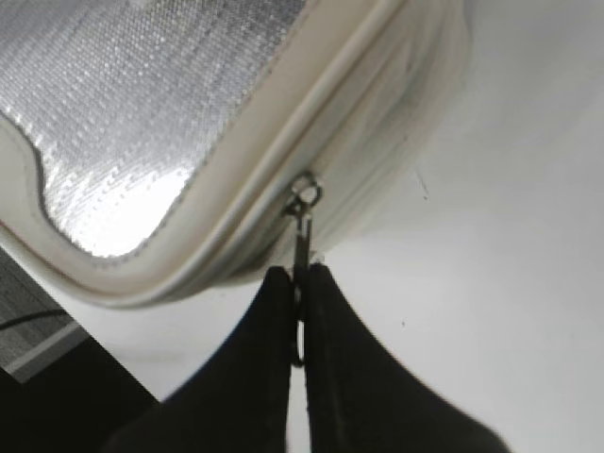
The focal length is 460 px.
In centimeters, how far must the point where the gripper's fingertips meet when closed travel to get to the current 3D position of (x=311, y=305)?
2.5

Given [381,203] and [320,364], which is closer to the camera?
[320,364]

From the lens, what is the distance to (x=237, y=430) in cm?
5.8

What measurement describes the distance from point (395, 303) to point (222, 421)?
0.585ft

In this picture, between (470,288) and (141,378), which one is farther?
(141,378)

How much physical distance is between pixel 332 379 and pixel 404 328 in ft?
0.547

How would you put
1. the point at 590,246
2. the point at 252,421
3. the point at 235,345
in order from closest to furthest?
the point at 252,421
the point at 235,345
the point at 590,246

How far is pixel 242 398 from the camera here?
0.219ft

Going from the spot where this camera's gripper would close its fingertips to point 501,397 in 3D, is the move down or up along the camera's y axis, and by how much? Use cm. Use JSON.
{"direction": "down", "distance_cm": 6.1}

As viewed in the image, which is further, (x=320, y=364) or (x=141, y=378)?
(x=141, y=378)

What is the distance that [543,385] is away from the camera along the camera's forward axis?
0.207m

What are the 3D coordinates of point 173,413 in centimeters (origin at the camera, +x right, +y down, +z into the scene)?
(-1.8, 2.8, 6.3)

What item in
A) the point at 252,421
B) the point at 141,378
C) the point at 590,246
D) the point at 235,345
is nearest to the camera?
the point at 252,421

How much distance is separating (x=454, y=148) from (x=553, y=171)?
0.042 meters

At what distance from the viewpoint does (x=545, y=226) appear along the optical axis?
20.2cm

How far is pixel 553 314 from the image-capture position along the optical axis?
0.204m

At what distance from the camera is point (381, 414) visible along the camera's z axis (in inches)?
2.45

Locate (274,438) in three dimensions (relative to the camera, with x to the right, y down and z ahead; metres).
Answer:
(-0.004, 0.028, 0.057)

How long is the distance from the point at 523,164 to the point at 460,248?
4.6 centimetres

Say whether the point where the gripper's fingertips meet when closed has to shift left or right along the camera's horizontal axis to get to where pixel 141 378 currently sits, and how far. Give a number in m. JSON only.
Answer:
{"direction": "left", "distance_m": 0.101}

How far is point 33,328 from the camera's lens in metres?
1.234

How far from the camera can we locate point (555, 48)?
0.644ft

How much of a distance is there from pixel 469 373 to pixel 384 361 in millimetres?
163

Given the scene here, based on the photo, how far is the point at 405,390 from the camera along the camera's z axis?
0.225 feet

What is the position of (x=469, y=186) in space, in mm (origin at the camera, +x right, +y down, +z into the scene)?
(76, -10, 213)

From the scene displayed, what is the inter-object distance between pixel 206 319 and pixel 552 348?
0.179 meters

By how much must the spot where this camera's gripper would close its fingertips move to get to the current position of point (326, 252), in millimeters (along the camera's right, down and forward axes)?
(12, -3, 117)
